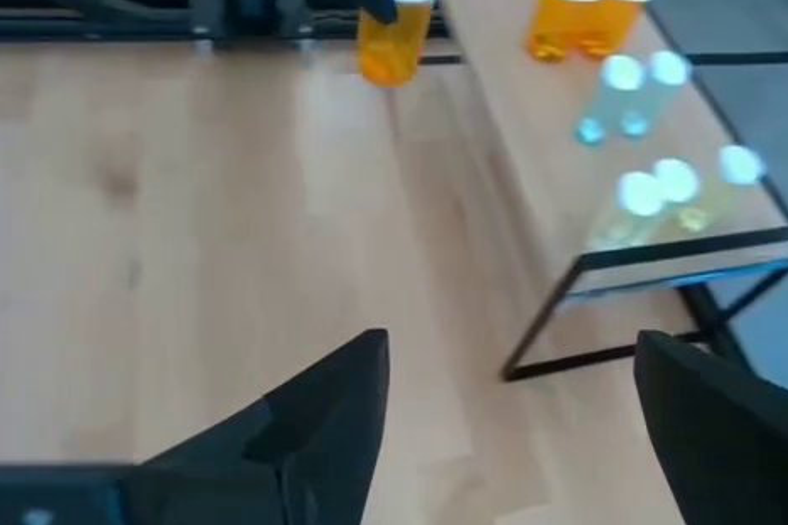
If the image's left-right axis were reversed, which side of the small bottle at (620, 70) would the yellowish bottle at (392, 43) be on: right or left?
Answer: Right.
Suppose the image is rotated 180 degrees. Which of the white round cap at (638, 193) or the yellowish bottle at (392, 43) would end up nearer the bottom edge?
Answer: The yellowish bottle.
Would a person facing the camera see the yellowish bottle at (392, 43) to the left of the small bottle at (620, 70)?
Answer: No.
